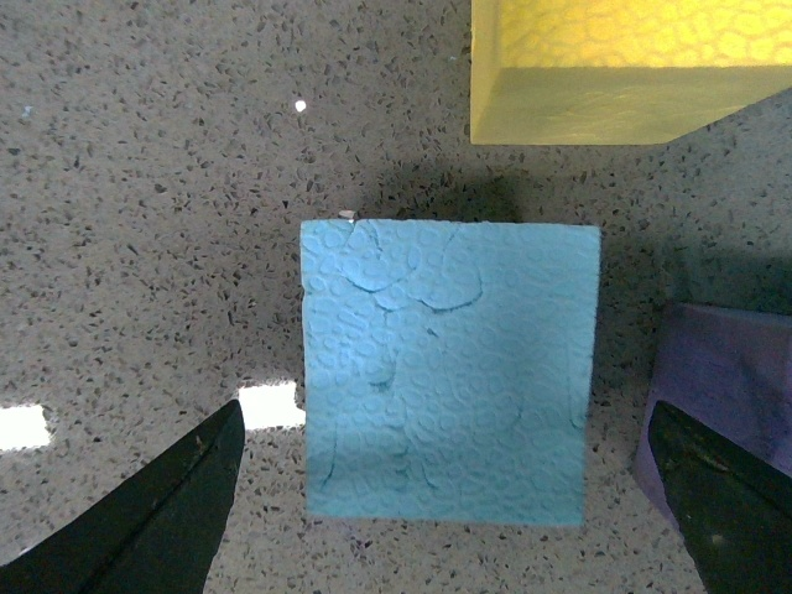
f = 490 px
Prompt: sideways and vertical correction to aim the gripper at the purple cube? Give it in centimetres.
Response: 6.7 centimetres to the right, then 0.3 centimetres up

Prompt: What's the distance to the purple cube from the camera position? Give it in centimetres.
Response: approx. 11.1 centimetres

